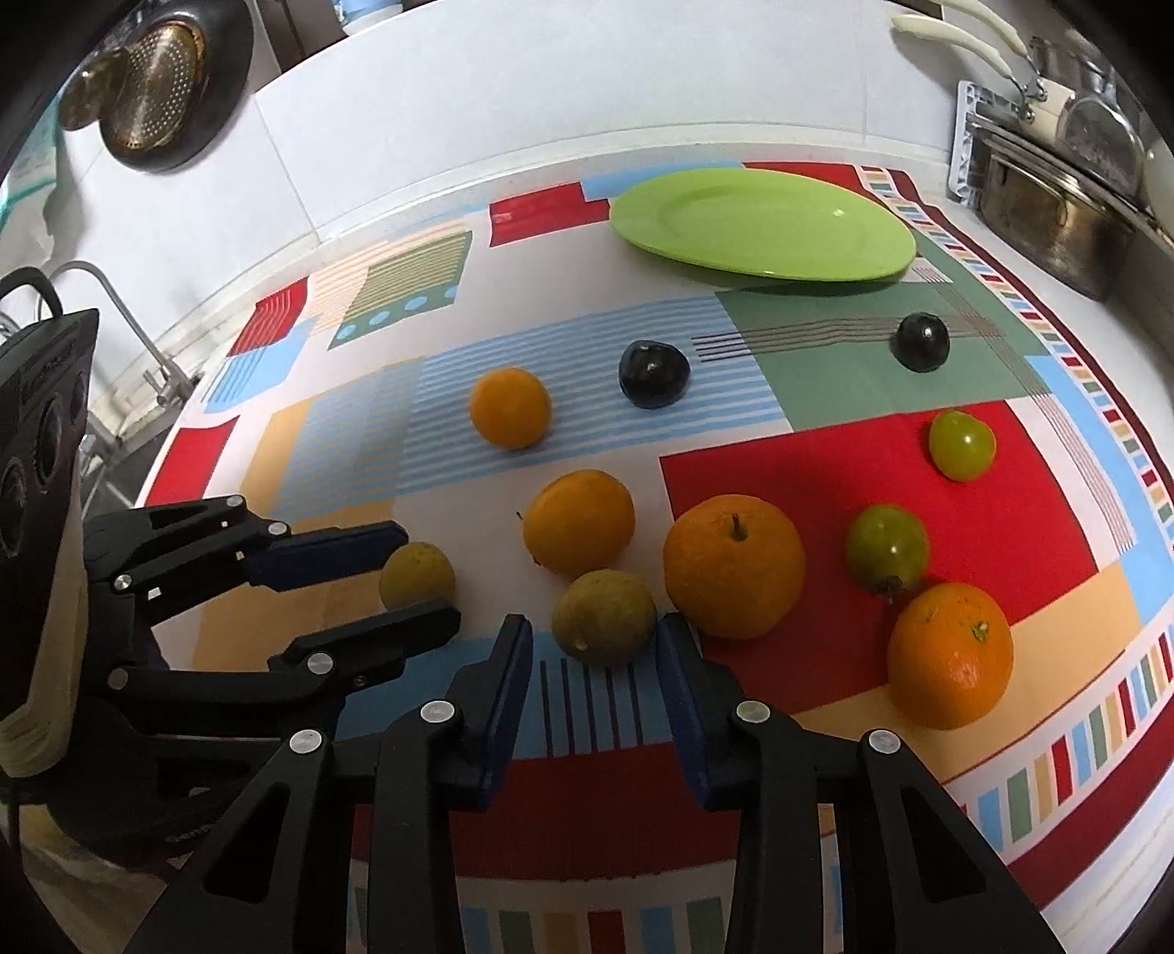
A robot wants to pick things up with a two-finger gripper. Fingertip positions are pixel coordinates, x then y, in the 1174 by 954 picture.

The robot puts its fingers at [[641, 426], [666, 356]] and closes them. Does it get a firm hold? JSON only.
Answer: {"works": true}

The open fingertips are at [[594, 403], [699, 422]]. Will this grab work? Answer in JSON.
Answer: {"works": false, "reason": "slips"}

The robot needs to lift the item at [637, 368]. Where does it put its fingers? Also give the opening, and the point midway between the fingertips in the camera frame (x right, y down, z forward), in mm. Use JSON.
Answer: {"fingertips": [[608, 377], [708, 393]], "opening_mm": 44, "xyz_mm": [26, -50, 181]}

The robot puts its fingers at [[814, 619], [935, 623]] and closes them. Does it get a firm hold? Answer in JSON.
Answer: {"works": false, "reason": "slips"}

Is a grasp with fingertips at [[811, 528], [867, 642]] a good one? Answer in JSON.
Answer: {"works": false, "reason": "slips"}

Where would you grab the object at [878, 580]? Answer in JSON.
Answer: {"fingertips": [[822, 514], [932, 613]]}

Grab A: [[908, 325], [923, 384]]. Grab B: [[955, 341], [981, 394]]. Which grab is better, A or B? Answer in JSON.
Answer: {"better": "A", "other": "misses"}

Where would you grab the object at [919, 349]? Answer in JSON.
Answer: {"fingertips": [[858, 338], [971, 365]]}

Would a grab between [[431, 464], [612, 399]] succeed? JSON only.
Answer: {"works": true}

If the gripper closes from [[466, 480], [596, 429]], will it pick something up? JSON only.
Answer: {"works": false, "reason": "slips"}

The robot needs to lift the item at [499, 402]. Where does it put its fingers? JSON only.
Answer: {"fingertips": [[458, 453], [578, 399]]}

